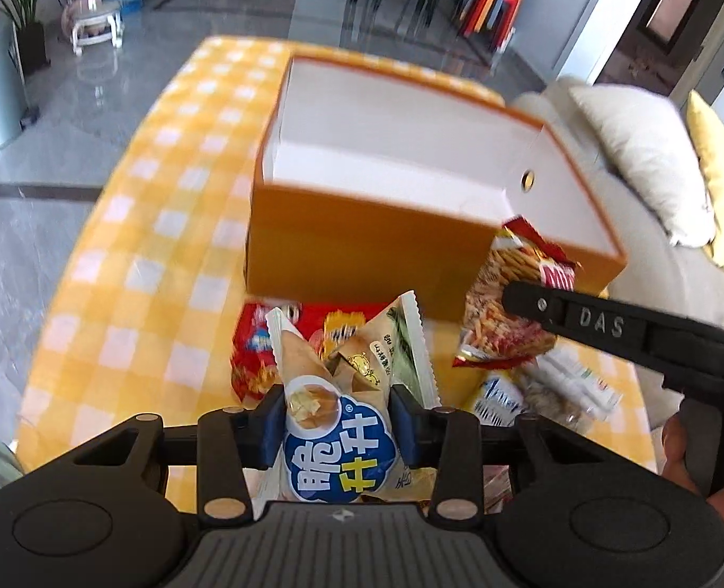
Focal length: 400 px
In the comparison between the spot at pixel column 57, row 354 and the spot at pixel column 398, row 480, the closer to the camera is the spot at pixel column 398, row 480.
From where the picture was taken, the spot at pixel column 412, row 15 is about 244.2 centimetres away.
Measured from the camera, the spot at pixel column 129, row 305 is 26.2 centimetres away.
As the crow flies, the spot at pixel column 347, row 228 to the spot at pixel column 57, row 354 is 23.0 centimetres.
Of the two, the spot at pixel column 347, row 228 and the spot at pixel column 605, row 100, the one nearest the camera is the spot at pixel column 347, row 228.
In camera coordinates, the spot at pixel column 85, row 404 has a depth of 21.3 centimetres.
